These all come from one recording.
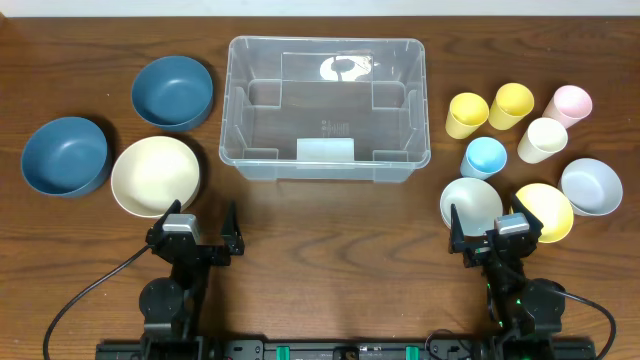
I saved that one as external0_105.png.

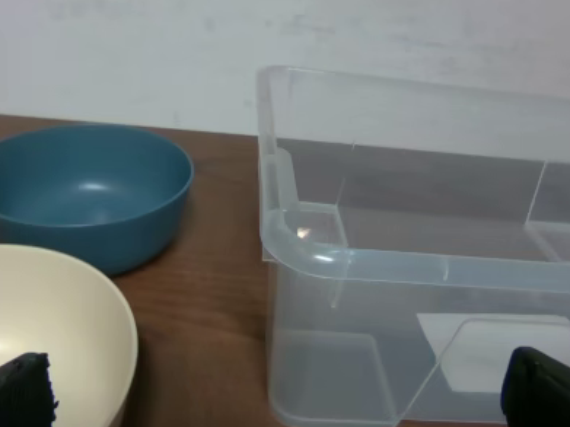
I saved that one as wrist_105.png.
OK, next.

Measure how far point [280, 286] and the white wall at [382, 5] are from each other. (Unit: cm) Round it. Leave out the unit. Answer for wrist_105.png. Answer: 42
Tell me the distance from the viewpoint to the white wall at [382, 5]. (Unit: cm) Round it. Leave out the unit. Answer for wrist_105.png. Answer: 52
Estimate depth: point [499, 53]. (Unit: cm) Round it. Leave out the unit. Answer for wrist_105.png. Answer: 55
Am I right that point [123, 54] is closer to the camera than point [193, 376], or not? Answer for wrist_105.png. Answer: No
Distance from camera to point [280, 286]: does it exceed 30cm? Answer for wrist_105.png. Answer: No
